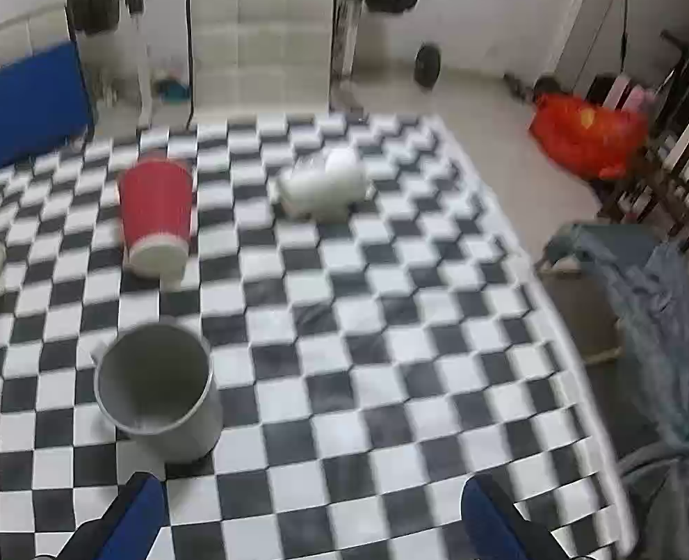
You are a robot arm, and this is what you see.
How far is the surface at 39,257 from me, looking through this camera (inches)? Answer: 15.5 inches
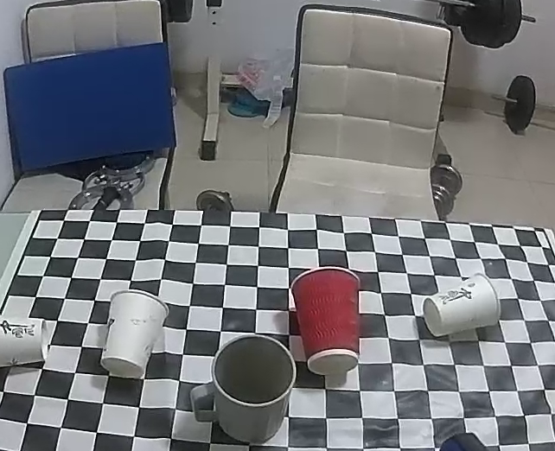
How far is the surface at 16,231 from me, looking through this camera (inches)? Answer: 28.7 inches
